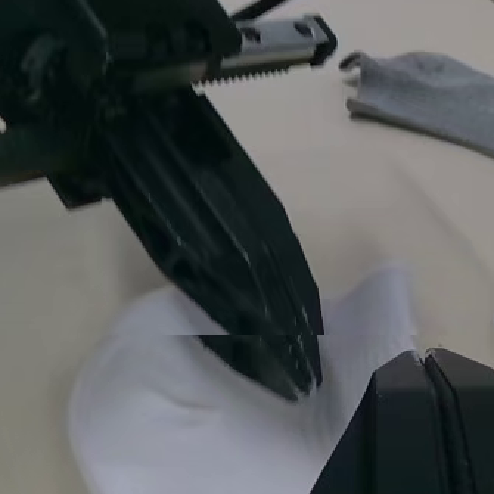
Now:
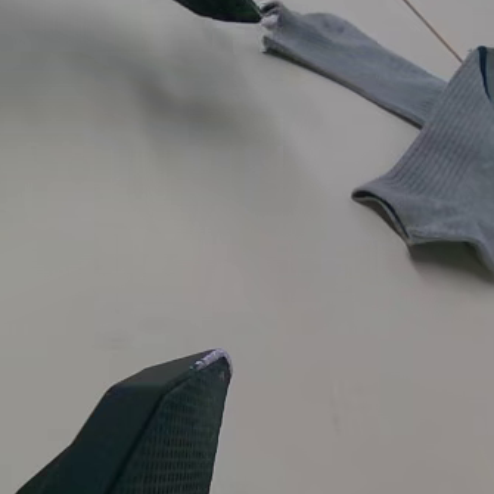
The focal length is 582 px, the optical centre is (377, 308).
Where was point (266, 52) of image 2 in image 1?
[353, 117]
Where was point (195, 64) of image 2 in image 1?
[267, 153]
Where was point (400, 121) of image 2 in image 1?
out of view
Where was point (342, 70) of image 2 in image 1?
[452, 122]
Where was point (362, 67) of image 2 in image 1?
[475, 113]
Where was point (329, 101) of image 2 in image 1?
[441, 170]
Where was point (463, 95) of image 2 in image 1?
out of view
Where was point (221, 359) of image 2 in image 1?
on the gripper
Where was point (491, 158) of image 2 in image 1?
out of view
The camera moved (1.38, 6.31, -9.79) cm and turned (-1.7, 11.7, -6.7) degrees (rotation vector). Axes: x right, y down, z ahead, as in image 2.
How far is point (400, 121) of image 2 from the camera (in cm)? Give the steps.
Same point in image 1: out of view, so can't triangulate
Depth by eye ≈ 40.5 cm
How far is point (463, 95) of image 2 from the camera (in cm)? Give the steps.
Same point in image 1: out of view, so can't triangulate
Depth by eye ≈ 39.1 cm
